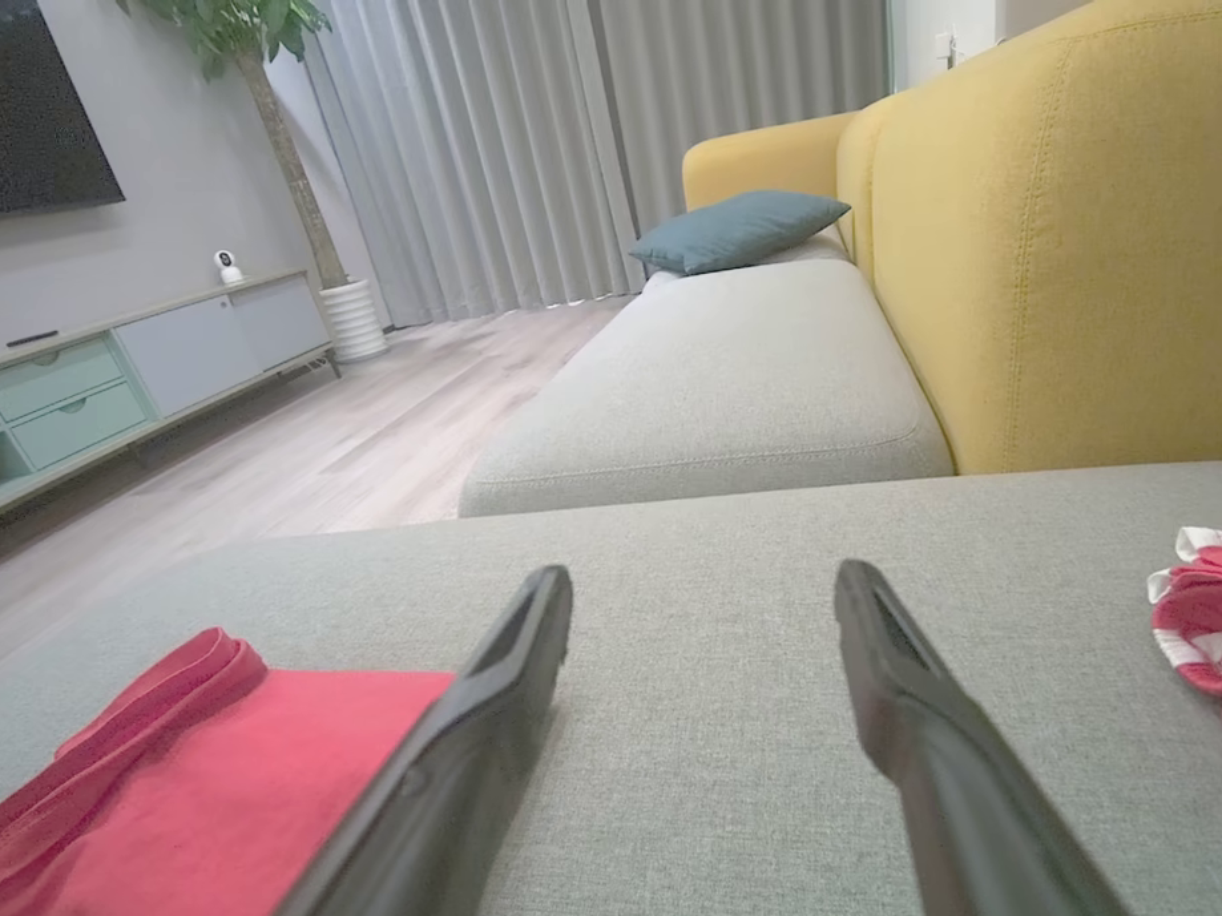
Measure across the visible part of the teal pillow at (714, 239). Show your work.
Physical size ~ 50.8 cm
Opposite edges: (648, 263), (831, 199)
Apparent size = sqrt((831 - 648)**2 + (263 - 199)**2) = 194 px
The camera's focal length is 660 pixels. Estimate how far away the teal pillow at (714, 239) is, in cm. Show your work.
Distance = focal length * physical size / apparent size = 660 * 50.8 / 194 = 172.8 cm
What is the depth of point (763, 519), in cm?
46.1
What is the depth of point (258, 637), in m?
0.436
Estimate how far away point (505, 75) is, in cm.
328.1
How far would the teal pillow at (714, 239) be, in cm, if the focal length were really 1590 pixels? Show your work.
Distance = focal length * physical size / apparent size = 1590 * 50.8 / 194 = 416.4 cm
